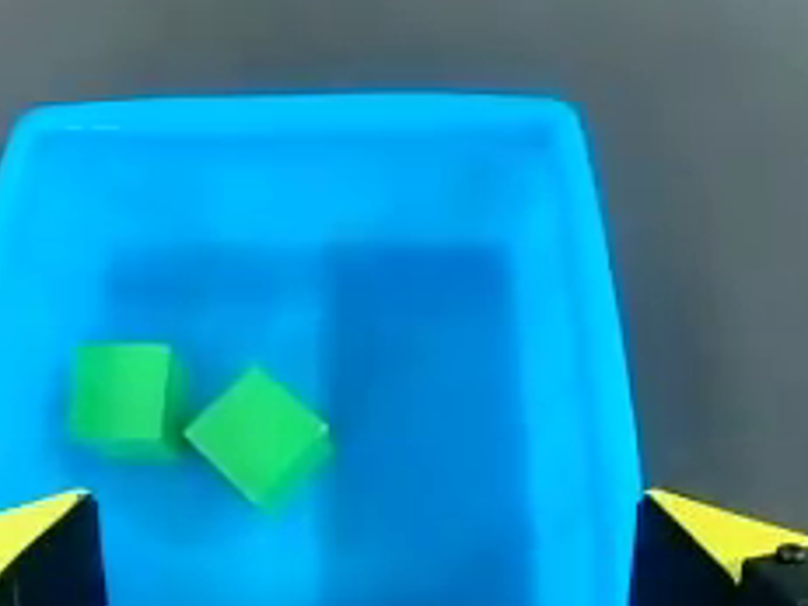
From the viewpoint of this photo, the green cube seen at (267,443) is 20 centimeters away.
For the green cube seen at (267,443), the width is 3 centimeters.
